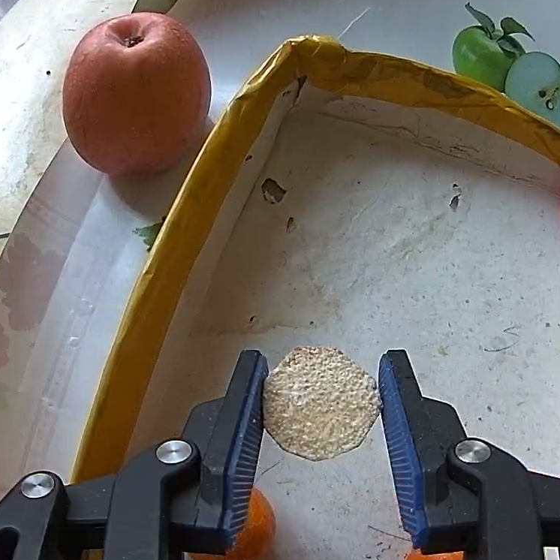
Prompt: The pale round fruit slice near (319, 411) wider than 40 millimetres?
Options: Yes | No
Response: No

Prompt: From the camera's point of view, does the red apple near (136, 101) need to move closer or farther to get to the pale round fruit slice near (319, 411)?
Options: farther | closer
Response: closer

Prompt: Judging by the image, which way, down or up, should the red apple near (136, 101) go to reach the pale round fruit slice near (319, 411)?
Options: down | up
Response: down

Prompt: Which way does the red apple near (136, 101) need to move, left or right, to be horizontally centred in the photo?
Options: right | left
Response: right

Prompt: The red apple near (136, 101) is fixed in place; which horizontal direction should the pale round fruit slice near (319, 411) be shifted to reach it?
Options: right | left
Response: left

